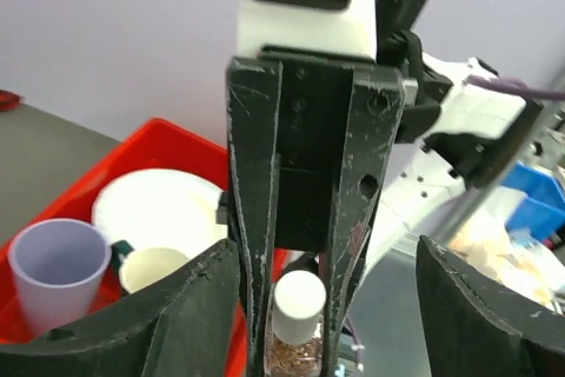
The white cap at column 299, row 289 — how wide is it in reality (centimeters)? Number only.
1.6

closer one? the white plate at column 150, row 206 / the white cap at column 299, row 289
white cap

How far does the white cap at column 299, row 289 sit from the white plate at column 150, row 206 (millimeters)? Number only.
593

